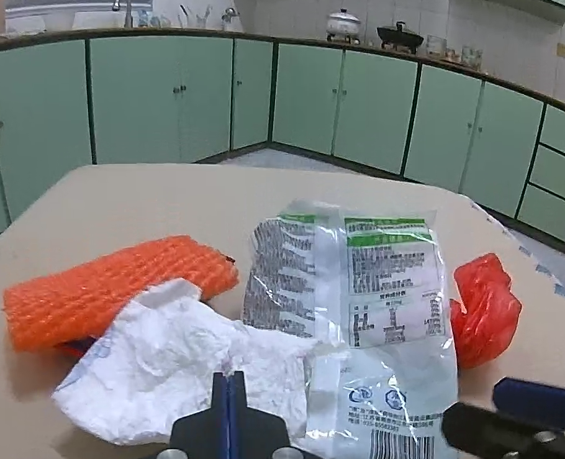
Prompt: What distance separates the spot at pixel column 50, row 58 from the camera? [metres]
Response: The camera is 1.106 m from the spot at pixel column 50, row 58.

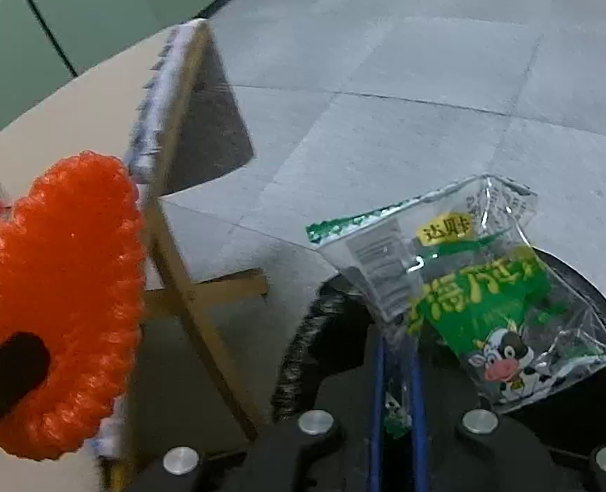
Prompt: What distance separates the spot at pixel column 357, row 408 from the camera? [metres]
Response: The camera is 0.082 m from the spot at pixel column 357, row 408.

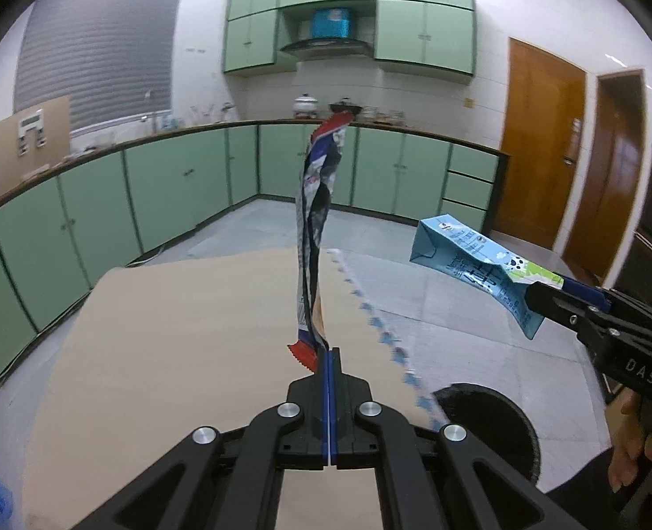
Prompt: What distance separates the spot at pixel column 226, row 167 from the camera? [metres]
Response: The camera is 1.968 m from the spot at pixel column 226, row 167.

